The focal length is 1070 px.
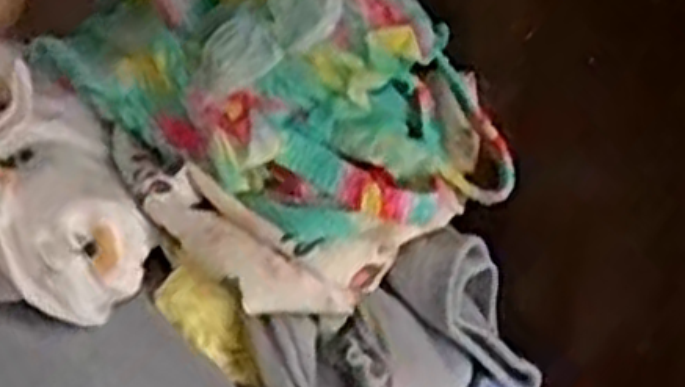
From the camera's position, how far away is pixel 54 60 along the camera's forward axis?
0.522 metres

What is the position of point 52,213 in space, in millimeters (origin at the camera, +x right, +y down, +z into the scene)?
(-121, 8, 448)

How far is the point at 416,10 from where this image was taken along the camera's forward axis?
0.481 m

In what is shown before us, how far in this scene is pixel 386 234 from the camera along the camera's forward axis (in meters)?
0.459

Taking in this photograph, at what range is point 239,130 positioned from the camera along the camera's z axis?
458mm

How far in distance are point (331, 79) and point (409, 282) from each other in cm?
9.8

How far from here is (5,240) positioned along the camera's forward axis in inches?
17.49

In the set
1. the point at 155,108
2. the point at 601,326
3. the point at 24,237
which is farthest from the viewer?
the point at 601,326

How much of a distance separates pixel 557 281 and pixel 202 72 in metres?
0.235

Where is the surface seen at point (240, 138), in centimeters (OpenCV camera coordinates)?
(-4.4, -2.3, 45.7)

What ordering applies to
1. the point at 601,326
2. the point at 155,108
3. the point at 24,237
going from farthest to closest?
1. the point at 601,326
2. the point at 155,108
3. the point at 24,237

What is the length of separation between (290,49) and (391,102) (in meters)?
0.054

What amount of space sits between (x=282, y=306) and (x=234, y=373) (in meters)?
0.042

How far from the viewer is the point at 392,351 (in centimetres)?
45.9

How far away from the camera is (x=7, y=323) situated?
0.443 meters

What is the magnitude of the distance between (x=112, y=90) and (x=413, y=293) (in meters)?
0.168

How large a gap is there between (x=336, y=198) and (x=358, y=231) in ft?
0.063

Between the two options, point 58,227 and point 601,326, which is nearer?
point 58,227

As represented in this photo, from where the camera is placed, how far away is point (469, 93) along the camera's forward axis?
19.06 inches

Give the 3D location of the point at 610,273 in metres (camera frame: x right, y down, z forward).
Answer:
(0.139, 0.041, 0.555)

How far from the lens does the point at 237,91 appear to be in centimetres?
46.5

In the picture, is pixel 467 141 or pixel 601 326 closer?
pixel 467 141

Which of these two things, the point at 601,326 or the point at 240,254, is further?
the point at 601,326
